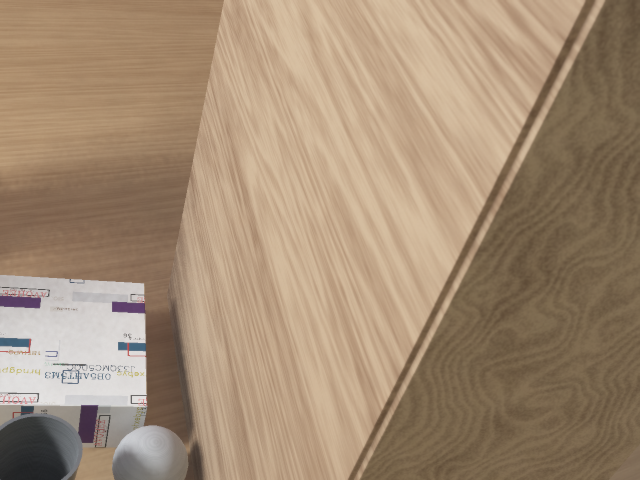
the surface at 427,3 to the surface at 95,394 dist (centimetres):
50.9
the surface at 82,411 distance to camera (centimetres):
70.5
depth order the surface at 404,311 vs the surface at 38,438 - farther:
surface at 38,438
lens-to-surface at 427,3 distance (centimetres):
33.7
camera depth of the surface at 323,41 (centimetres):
45.4
